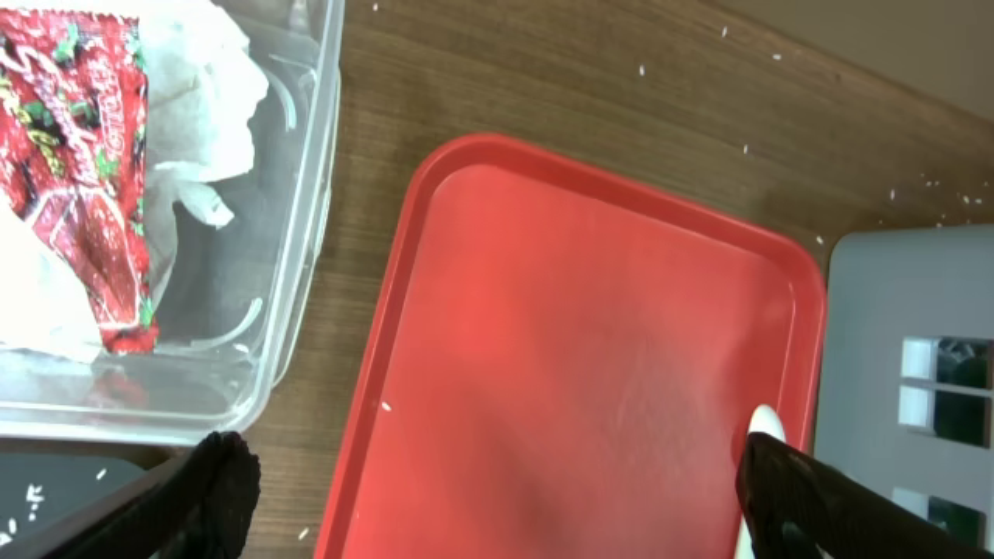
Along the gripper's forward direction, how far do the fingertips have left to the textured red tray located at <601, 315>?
Roughly 0.202 metres
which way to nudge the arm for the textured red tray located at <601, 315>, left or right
Right
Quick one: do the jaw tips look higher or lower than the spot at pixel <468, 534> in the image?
Higher
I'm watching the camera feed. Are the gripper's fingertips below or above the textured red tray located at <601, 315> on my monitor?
Below
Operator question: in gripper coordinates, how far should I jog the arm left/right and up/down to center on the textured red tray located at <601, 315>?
Right 0.065 metres; down 0.086 metres
